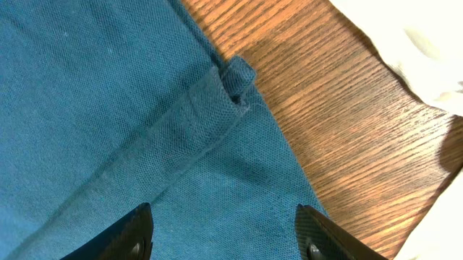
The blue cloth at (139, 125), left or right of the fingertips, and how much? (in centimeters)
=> Taken left-right from the claw, the blue cloth is located 5.0 cm to the left.
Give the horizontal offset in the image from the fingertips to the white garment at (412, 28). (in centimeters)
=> The left/right displacement of the white garment at (412, 28) relative to the tool tip is 7.4 cm to the right.
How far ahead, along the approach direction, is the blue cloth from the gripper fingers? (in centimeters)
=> The axial distance from the jaws to the blue cloth is 4.6 cm.
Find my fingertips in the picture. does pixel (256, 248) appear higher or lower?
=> In the picture, pixel (256, 248) appears lower than the fingertips.
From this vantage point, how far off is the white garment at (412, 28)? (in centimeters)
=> The camera's distance to the white garment at (412, 28) comes out to 9.4 cm.
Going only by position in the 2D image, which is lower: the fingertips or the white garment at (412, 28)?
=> The fingertips are lower in the 2D image.
